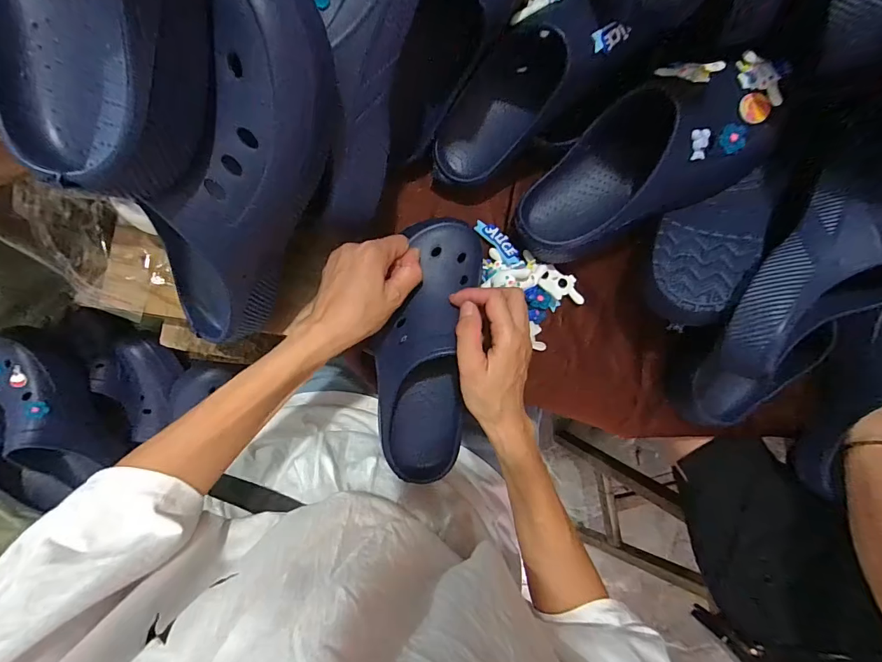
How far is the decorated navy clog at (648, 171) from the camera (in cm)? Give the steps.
Edge pixels: (514, 217), (779, 85)
Physical span: about 28.5 cm
Span in the image = sqrt((779 - 514)^2 + (217 - 85)^2) = 296 px
Focal length: about 410 px
Depth = focal length * physical span / span in the image = 410 * 28.5 / 296 = 39.5 cm
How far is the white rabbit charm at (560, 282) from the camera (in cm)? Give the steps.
Edge pixels: (538, 279), (584, 302)
Physical span: about 5.7 cm
Span in the image = sqrt((584 - 538)^2 + (302 - 279)^2) = 51 px
Depth = focal length * physical span / span in the image = 410 * 5.7 / 51 = 45.8 cm
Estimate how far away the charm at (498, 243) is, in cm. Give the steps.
Edge pixels: (477, 220), (519, 264)
Physical span: about 6.6 cm
Span in the image = sqrt((519 - 477)^2 + (264 - 220)^2) = 61 px
Depth = focal length * physical span / span in the image = 410 * 6.6 / 61 = 44.4 cm
